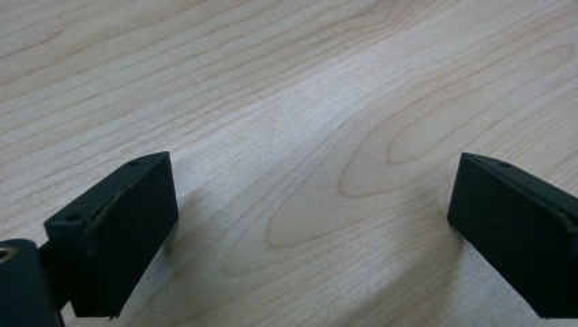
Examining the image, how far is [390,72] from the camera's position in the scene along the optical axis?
9.4cm

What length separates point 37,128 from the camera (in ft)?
0.277

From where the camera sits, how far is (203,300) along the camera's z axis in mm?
71

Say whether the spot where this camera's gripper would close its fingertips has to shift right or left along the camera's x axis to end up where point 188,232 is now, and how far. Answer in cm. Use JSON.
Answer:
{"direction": "left", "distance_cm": 3.5}

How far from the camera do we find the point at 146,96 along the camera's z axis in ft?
0.293

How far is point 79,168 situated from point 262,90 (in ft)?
0.183

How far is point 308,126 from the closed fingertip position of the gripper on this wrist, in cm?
3.2

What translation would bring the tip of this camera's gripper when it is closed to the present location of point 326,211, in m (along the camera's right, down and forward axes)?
(0.000, 0.005, -0.035)

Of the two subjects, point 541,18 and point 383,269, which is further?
point 541,18

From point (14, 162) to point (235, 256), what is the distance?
6.7cm

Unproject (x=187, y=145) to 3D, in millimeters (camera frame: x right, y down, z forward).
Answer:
(-29, -5, 84)

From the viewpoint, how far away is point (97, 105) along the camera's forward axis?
8.8 centimetres

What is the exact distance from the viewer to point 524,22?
102 millimetres

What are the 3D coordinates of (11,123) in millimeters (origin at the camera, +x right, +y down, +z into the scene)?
(-80, -12, 85)

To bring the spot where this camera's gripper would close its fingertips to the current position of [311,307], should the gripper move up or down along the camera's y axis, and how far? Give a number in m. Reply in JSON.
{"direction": "down", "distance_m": 0.027}

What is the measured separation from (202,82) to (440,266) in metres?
0.085

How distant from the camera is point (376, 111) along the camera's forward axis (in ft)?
0.293

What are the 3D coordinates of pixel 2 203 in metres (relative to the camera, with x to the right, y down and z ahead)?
(-0.075, 0.010, 0.077)

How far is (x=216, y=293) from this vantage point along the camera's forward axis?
2.83 inches

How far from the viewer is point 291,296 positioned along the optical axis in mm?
72

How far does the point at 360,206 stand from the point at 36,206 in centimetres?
8.6

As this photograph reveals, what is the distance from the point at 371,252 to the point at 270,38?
0.073 meters
